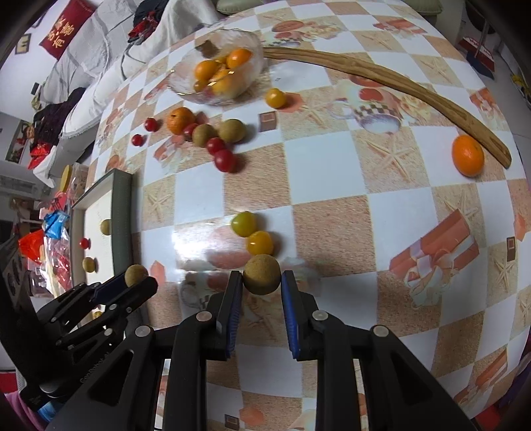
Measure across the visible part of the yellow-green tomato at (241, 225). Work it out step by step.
Physical span ~ 2.2 cm
Edges: (234, 231), (255, 216)
Span in pixels = sqrt((255 - 234)**2 + (231 - 216)**2) = 26 px
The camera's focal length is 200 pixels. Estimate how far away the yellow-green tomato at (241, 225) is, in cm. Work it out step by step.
Depth = focal length * physical span / span in pixels = 200 * 2.2 / 26 = 16.9 cm
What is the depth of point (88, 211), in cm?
30.9
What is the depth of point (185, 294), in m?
0.203
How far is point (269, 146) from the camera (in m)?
0.189
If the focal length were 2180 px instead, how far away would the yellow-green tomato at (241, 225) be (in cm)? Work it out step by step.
Depth = focal length * physical span / span in pixels = 2180 * 2.2 / 26 = 184.5 cm
